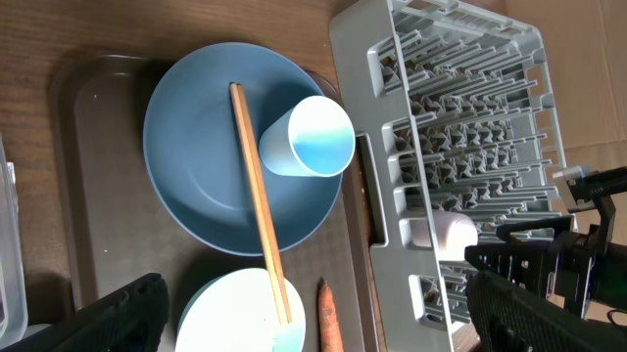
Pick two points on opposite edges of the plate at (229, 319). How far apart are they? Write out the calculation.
Actual span ~ 11.0 cm
Edges: (185, 309), (303, 309)
Span in the image = 303 - 185 = 118 px
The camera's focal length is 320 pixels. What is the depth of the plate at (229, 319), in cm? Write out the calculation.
Distance = focal length * actual span / span in the image = 320 * 11.0 / 118 = 29.8 cm
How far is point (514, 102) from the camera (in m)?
0.683
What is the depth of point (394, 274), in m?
0.409
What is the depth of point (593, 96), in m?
0.702
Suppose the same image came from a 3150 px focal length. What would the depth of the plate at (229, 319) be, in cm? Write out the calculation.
Distance = focal length * actual span / span in the image = 3150 * 11.0 / 118 = 293.6 cm
